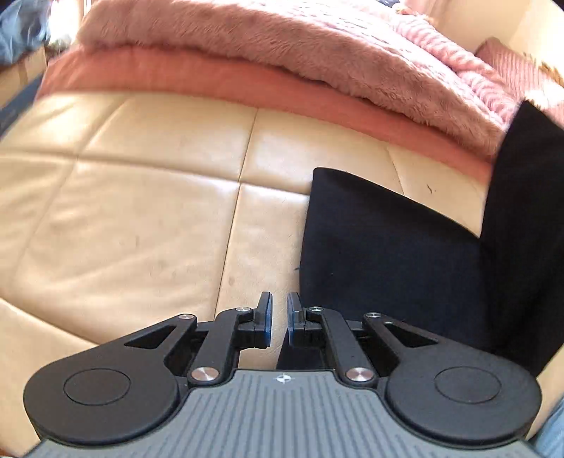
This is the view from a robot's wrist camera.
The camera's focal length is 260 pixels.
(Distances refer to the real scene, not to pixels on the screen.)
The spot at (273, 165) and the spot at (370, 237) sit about 132 mm from each other.
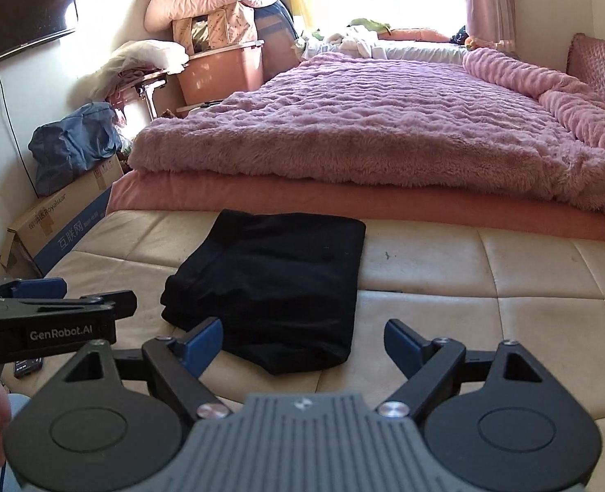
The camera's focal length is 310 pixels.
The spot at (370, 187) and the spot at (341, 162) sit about 70 mm from each other.
